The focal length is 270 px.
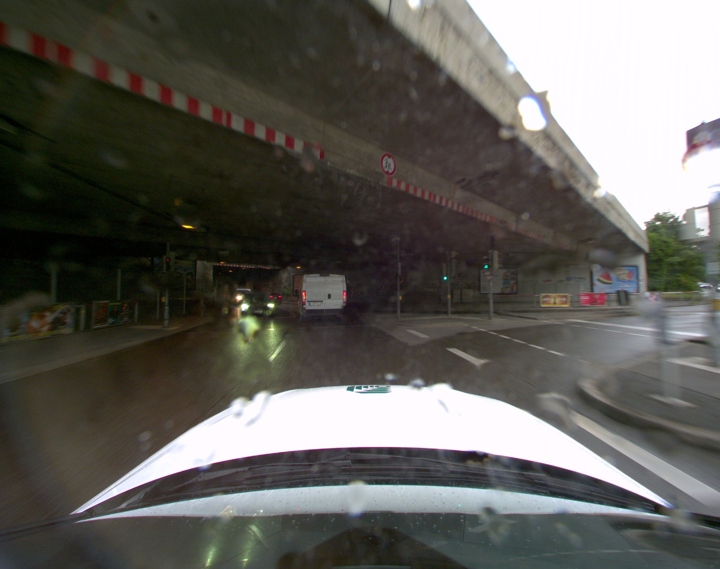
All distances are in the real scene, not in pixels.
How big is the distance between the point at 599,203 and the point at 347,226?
11.5 metres

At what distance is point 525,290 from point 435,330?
2404cm

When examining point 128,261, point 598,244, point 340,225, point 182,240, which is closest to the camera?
point 340,225

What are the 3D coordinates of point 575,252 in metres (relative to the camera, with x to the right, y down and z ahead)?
(15.35, -2.18, 19.64)

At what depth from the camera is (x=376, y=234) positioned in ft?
46.1

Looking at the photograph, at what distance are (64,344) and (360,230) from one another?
1058 centimetres

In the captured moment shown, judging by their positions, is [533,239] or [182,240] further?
[182,240]

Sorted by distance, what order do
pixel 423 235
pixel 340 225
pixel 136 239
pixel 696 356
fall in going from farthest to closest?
pixel 136 239 → pixel 423 235 → pixel 340 225 → pixel 696 356

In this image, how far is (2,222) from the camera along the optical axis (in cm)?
1261

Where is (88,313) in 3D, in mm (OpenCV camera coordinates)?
(-9264, 1012, 9030)

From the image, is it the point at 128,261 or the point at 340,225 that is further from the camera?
the point at 128,261

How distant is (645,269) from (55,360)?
39.7 metres

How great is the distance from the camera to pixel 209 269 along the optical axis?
31606 millimetres

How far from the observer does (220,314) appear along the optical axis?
54.8 feet

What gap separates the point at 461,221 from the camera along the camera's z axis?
11127mm

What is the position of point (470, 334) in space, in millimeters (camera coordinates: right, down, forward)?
(3192, 1547, 8114)

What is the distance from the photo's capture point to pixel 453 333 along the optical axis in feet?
27.5

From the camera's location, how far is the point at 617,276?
26266 mm

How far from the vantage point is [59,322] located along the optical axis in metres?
7.64

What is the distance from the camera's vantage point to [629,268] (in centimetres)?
2603

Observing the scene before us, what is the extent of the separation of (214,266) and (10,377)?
106ft

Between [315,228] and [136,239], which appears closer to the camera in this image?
[315,228]

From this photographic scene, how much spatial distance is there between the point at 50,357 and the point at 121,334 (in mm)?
3092
